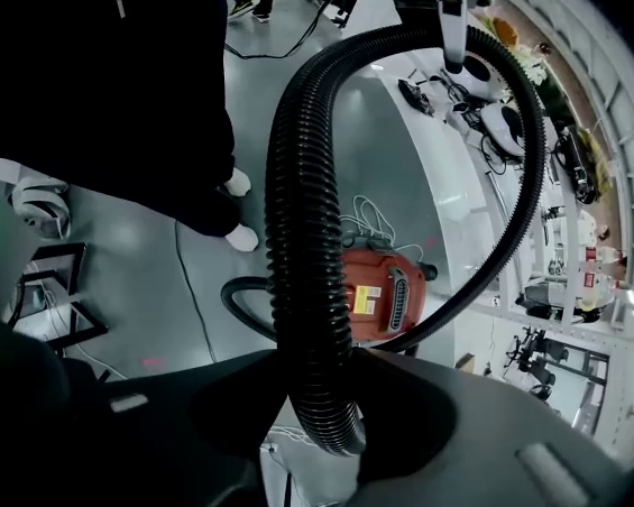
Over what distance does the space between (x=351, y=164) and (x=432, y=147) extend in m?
0.836

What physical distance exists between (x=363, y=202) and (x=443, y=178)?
0.844 meters

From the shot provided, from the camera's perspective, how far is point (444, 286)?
0.929 m

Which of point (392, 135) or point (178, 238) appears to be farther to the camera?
point (392, 135)

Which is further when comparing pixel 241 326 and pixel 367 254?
pixel 241 326

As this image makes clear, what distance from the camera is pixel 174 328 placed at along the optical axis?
0.606 meters

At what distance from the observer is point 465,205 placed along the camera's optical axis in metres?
1.148

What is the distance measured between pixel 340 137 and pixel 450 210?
96.8cm

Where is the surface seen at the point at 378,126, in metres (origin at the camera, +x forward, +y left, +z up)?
(0.850, -0.358, 0.758)

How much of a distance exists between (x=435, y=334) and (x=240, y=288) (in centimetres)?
119.0

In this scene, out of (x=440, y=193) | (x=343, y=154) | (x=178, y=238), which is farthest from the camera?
(x=440, y=193)

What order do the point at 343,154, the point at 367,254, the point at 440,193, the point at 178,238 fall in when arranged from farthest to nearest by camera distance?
1. the point at 440,193
2. the point at 343,154
3. the point at 178,238
4. the point at 367,254

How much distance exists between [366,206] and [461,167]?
1.243 m

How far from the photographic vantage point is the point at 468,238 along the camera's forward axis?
1.145 meters

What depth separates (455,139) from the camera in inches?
46.61

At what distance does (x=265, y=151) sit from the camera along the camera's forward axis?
2.381 ft

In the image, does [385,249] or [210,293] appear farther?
[210,293]

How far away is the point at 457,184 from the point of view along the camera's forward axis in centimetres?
112.5

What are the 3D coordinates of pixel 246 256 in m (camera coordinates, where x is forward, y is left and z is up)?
(0.698, 0.302, -0.010)

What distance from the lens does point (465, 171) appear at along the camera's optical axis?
1.188 metres

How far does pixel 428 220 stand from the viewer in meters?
0.901

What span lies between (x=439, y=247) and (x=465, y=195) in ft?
2.412

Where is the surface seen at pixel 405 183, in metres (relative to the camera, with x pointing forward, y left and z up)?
(0.873, -0.502, 0.406)
